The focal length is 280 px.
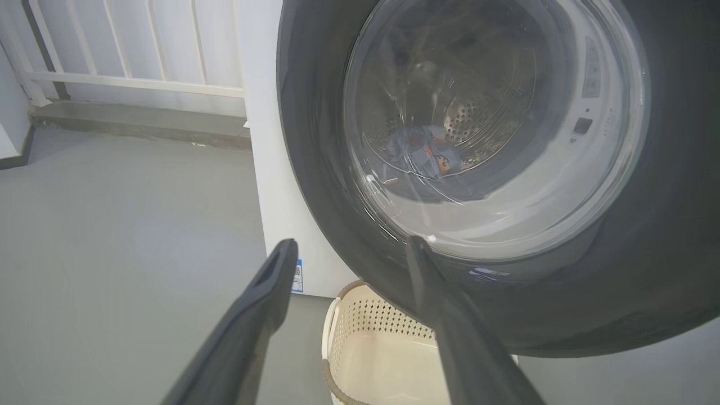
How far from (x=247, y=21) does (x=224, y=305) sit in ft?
1.778

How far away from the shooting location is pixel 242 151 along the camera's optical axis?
1.223m

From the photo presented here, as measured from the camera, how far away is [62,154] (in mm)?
1051

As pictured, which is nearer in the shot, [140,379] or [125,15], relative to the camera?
[140,379]

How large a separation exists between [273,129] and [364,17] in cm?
19.8

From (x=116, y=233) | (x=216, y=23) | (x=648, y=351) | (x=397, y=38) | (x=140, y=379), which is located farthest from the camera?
(x=216, y=23)

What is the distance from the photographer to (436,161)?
49.5cm

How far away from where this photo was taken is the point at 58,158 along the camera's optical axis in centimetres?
102.6

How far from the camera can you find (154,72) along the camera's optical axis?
1093mm

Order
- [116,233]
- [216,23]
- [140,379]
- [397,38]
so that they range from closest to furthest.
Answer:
[397,38] → [140,379] → [116,233] → [216,23]

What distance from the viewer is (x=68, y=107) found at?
1.220 metres

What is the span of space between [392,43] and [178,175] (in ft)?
3.192

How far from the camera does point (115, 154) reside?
42.89 inches

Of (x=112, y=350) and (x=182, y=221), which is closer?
(x=112, y=350)

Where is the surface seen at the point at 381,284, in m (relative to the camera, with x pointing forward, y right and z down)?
(0.385, 0.030, 0.125)

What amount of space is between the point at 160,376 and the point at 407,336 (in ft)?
1.503

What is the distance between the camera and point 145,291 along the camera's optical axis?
1.973 ft

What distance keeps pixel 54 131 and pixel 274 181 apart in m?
1.488

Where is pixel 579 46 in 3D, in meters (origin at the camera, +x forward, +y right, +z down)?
(0.331, 0.275, -0.187)

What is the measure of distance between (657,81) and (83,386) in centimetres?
92.5

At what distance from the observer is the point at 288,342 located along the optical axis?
1.761ft

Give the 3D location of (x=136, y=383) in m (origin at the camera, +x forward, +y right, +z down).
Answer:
(0.446, -0.379, 0.321)

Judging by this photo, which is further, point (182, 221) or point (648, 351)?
point (182, 221)
